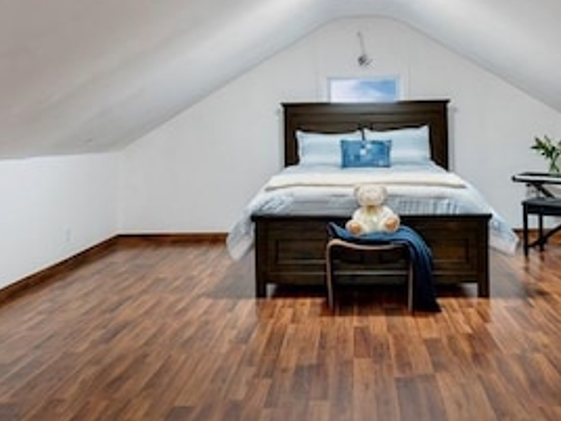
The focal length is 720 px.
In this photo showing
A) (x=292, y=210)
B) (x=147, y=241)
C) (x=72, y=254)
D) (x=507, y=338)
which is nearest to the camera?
(x=507, y=338)

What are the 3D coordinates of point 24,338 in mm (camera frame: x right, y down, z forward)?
(-1383, 673, 4131)

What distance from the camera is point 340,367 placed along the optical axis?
11.3 ft

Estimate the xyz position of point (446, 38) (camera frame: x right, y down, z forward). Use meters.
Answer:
(1.56, -1.60, 6.48)

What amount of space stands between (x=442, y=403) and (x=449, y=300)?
1804 millimetres

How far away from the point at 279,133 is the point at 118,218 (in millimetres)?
1826

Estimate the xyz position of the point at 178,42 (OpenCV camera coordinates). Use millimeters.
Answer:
(-646, -1078, 4547)

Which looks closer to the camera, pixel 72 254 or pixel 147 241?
pixel 72 254

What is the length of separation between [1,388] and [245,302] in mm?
1757

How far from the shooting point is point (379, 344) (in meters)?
3.80

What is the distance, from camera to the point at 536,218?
7.06 meters

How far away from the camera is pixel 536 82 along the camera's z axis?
6031 mm

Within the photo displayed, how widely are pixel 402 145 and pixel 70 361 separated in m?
3.92

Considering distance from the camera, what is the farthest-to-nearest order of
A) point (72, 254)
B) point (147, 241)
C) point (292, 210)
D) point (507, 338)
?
point (147, 241), point (72, 254), point (292, 210), point (507, 338)

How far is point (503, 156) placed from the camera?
6947mm

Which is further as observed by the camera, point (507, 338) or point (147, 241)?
point (147, 241)

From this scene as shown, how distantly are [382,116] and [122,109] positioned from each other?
8.57 feet

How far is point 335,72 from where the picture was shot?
23.2 ft

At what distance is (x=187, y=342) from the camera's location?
3951 mm

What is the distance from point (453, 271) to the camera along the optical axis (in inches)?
189

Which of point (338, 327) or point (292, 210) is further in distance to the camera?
point (292, 210)

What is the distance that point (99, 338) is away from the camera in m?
4.10

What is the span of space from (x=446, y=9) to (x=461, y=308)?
224 cm
